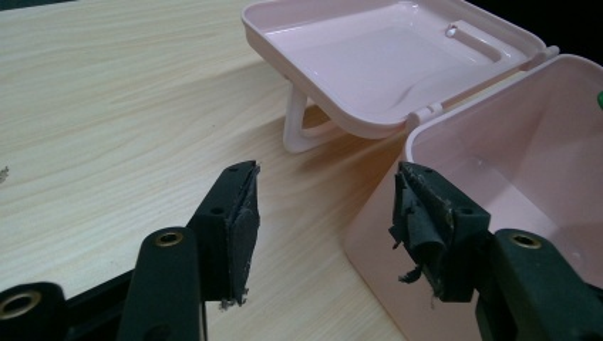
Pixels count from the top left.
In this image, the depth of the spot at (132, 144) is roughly 10.7in.
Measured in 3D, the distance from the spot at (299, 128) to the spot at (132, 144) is 5.9in.
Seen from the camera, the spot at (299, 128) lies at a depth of 10.0in.
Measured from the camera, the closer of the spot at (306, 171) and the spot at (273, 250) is the spot at (273, 250).
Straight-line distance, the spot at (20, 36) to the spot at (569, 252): 23.1in.
